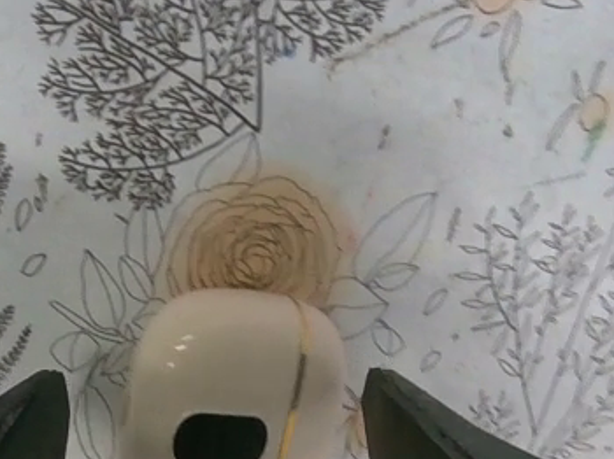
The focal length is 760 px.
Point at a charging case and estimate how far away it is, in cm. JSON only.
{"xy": [234, 426], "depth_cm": 14.8}
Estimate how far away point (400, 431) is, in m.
0.12
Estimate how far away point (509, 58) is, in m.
0.17
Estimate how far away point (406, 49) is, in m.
0.16
